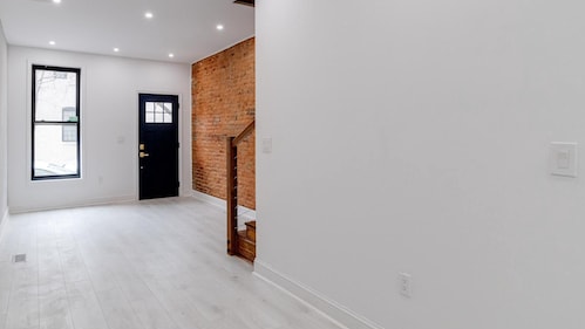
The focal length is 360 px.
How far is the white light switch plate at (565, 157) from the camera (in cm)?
147.8
